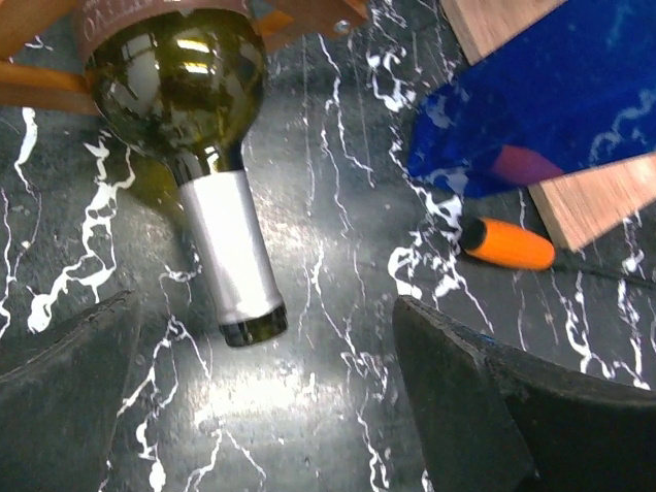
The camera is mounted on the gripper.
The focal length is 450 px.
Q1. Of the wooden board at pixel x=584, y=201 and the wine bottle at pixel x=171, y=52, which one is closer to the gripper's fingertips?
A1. The wine bottle

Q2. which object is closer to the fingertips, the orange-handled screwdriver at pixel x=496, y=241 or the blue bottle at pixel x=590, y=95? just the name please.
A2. The blue bottle

